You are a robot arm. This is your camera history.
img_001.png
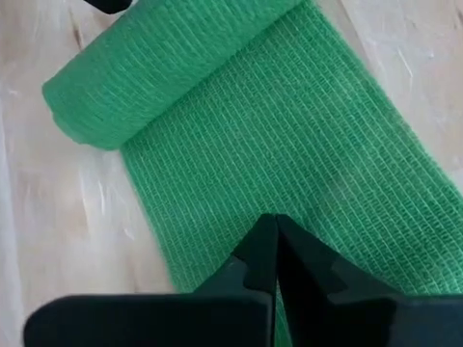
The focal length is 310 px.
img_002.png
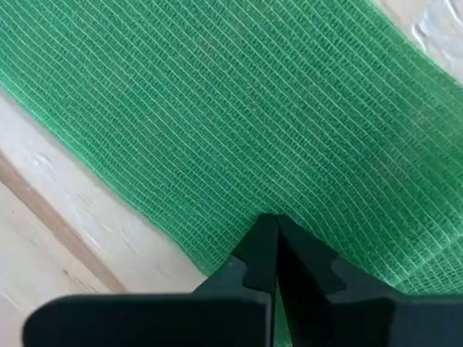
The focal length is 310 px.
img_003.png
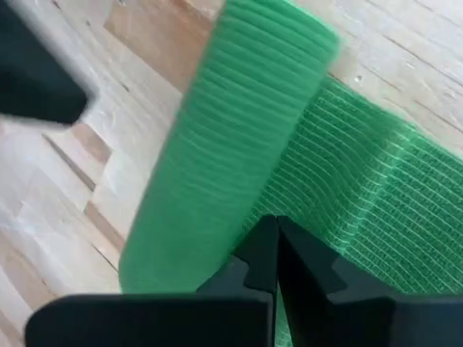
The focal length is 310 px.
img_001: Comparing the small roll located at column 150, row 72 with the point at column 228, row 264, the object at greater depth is the small roll located at column 150, row 72.
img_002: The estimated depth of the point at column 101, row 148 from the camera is 10.9cm.
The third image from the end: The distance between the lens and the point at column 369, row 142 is 10.1cm.
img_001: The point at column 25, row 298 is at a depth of 14.3cm.
